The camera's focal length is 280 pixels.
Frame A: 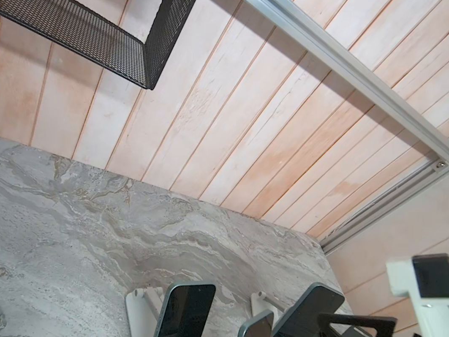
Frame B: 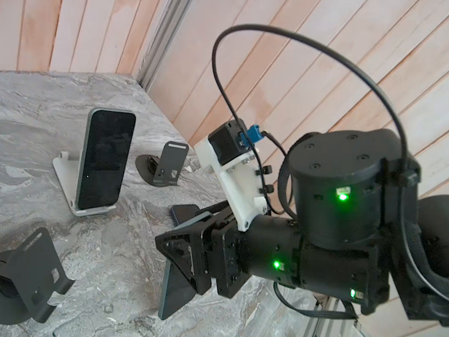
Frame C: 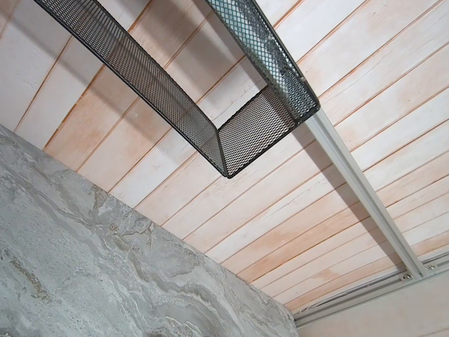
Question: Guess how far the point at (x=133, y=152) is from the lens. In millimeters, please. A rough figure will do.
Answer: 509 millimetres

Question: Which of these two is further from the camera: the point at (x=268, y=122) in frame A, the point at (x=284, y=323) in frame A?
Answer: the point at (x=268, y=122) in frame A

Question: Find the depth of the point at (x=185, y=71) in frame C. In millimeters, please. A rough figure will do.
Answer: 448 millimetres

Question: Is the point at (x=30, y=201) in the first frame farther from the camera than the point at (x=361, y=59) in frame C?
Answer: no

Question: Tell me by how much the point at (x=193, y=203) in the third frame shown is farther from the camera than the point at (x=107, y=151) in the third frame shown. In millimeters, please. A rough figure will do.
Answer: 110 millimetres

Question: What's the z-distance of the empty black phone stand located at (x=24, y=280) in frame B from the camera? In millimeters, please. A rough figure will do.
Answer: 250 millimetres

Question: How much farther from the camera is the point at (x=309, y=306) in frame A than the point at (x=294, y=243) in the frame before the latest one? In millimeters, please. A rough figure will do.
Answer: 218 millimetres

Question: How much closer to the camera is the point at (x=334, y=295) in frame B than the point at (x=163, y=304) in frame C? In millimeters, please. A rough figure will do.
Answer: 262 millimetres

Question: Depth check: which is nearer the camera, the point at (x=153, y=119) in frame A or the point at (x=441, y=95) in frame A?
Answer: the point at (x=153, y=119) in frame A

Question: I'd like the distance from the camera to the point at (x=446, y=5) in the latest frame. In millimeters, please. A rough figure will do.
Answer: 475 millimetres

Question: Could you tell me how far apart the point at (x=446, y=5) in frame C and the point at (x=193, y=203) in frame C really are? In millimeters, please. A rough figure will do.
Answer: 486 millimetres

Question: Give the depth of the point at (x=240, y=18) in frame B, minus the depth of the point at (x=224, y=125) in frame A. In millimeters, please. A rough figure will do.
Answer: 126 millimetres

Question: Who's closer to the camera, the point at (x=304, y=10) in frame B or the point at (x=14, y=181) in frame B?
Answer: the point at (x=14, y=181) in frame B

